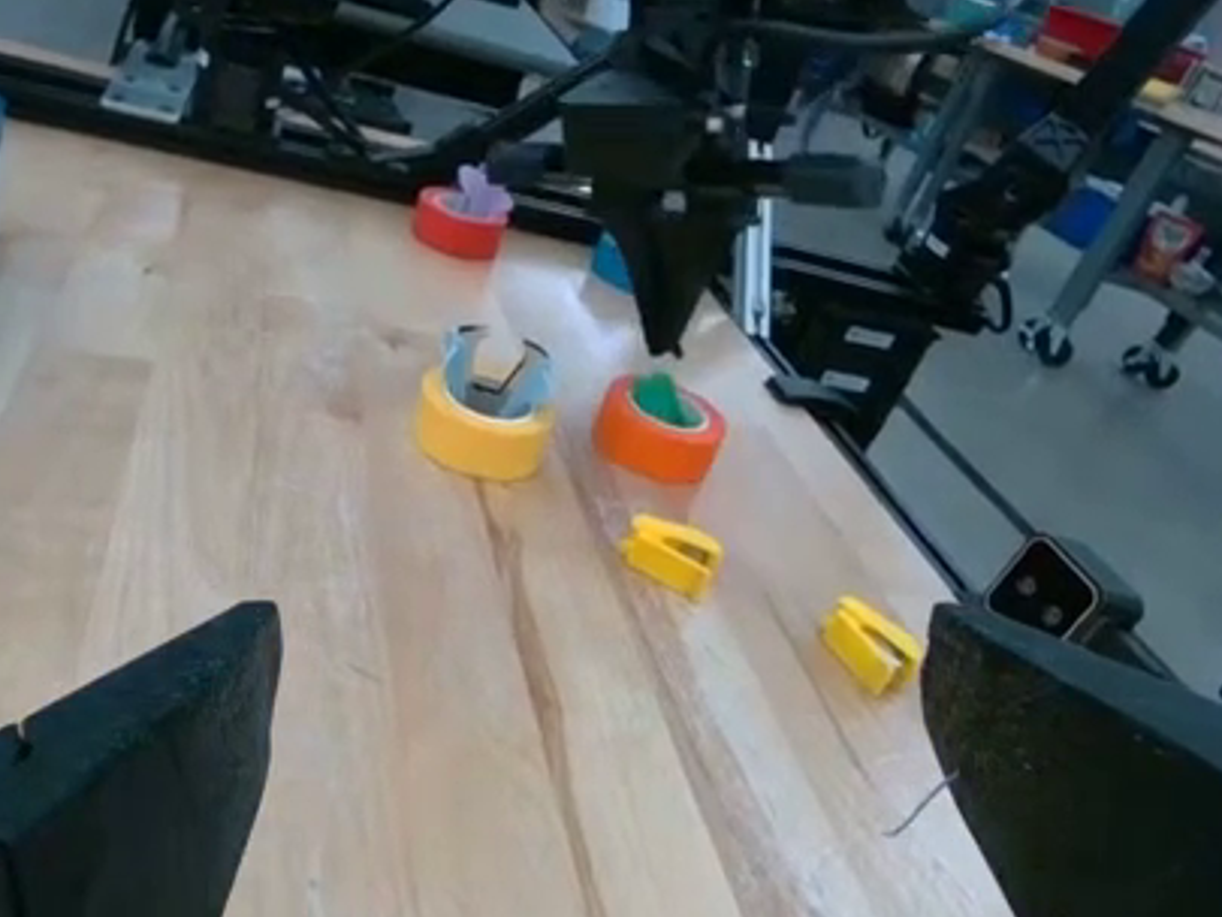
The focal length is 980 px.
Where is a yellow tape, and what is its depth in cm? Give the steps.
Location: (487, 432)
Endpoints: (417, 409), (545, 454)
Size in pixels = sqrt((545 - 417)**2 + (454 - 409)**2) = 136 px
True size ~ 5.9 cm
Depth = focal length * true size / size in pixels = 980 * 5.9 / 136 = 42.5 cm
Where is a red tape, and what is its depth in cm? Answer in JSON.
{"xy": [460, 212], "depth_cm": 65.1}
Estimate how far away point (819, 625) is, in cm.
40.6
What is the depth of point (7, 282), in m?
0.45
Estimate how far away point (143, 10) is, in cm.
72.5
